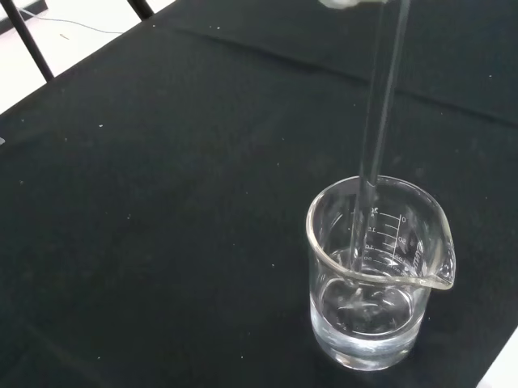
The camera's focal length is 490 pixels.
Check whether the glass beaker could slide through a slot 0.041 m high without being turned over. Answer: no
